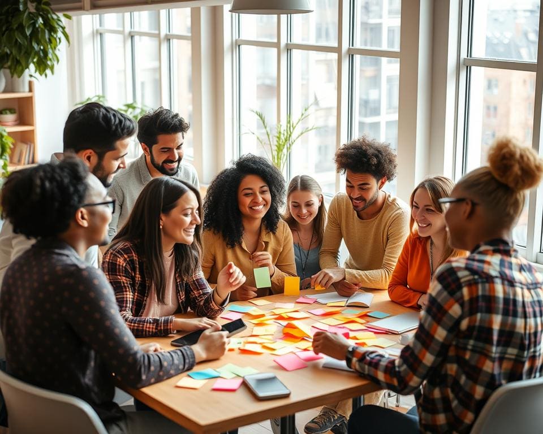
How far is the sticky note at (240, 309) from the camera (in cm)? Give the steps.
Edges: (228, 305), (255, 307)
Physical size across the view: about 11.2 cm
Apparent size = sqrt((255 - 228)^2 + (307 - 305)^2) = 27 px
Focal length: about 700 px
Depth = focal length * physical size / apparent size = 700 * 11.2 / 27 = 290.4 cm
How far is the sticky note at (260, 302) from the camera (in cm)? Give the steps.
Edges: (248, 300), (272, 302)
Physical size across the view: about 10.4 cm
Apparent size = sqrt((272 - 248)^2 + (302 - 300)^2) = 24 px
Depth = focal length * physical size / apparent size = 700 * 10.4 / 24 = 303.3 cm
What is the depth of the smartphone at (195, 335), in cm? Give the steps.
Edges: (171, 345), (245, 324)
Physical size across the view: about 27.9 cm
Apparent size = sqrt((245 - 171)^2 + (345 - 324)^2) = 77 px
Depth = focal length * physical size / apparent size = 700 * 27.9 / 77 = 253.6 cm
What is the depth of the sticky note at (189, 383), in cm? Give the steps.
Edges: (175, 385), (207, 380)
Physical size across the view: about 10.0 cm
Apparent size = sqrt((207 - 175)^2 + (385 - 380)^2) = 32 px
Depth = focal length * physical size / apparent size = 700 * 10.0 / 32 = 218.8 cm
